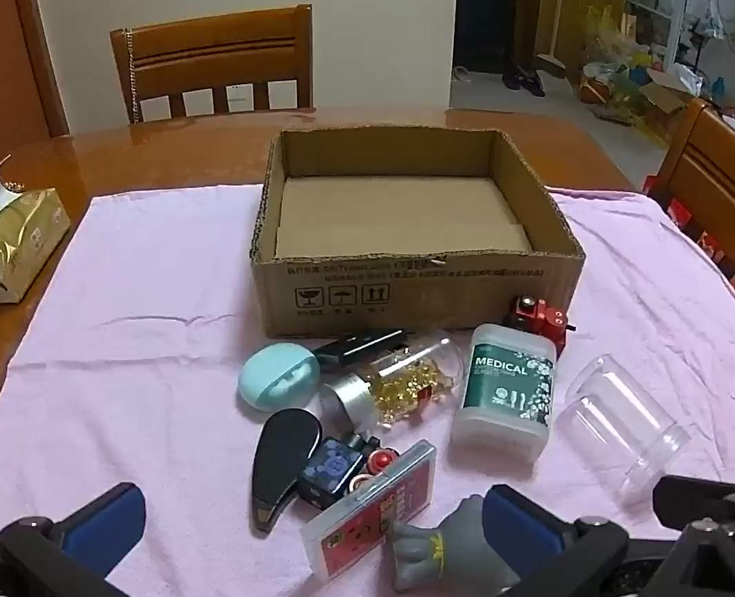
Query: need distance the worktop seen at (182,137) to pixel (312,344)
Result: Best guess: 46.1 cm.
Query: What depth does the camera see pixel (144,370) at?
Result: Roughly 37.3 cm.
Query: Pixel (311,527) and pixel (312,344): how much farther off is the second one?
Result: By about 16.3 cm.
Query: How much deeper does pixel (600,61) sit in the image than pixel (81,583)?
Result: Just about 325.4 cm.
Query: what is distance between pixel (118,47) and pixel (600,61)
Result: About 357.7 cm apart.
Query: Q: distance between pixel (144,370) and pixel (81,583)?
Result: Close to 33.9 cm.
